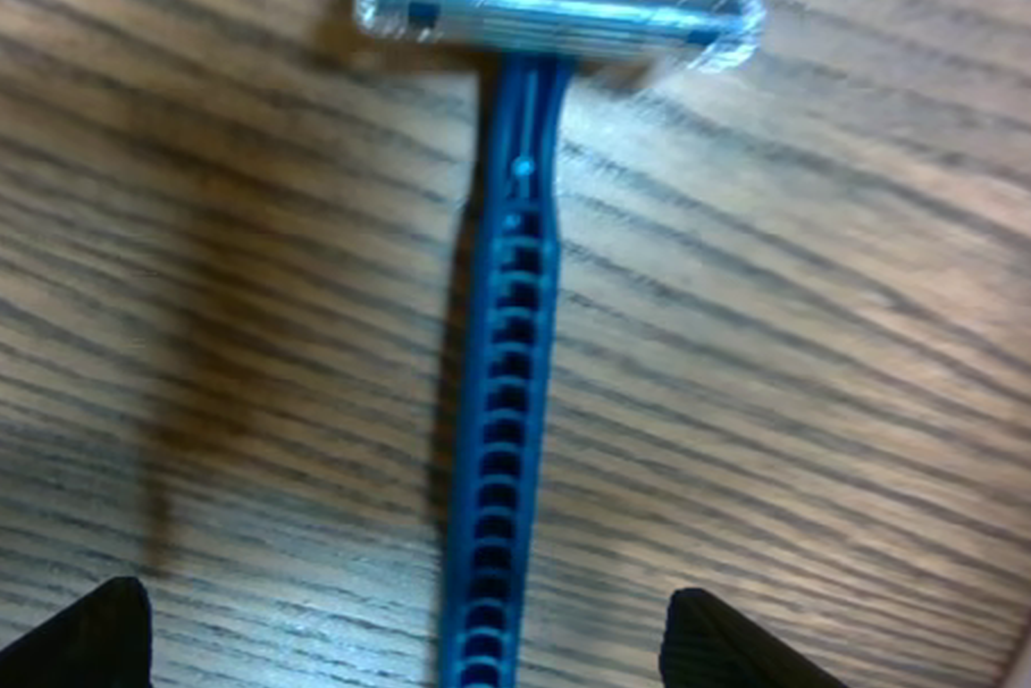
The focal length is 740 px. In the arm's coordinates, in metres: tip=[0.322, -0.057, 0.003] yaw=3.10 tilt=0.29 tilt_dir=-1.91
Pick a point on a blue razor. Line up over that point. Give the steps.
Blue razor: at (559, 7)
Going straight down, the gripper lands at: (399, 564)
Gap right in the image ≈ 0.017 m
Gap up in the image ≈ 0.074 m
Image right, in the arm's axes = (cos(yaw), sin(yaw)) = (cos(3.10), sin(3.10)) = (-0.999, 0.042)
Image up, in the arm's axes = (-sin(yaw), cos(yaw)) = (-0.042, -0.999)
Move = gap right × image right + gap up × image up = 0.017 × (-0.999, 0.042) + 0.074 × (-0.042, -0.999) = (-0.020, -0.073) m
New position = tip + move = (0.322, -0.057) + (-0.020, -0.073) = (0.302, -0.130) m
Distance to move = √((-0.020)² + (-0.073)²) = 0.076 m
Lined up to begin with (within 0.02 m)? 0.076 ≥ 0.02, so no
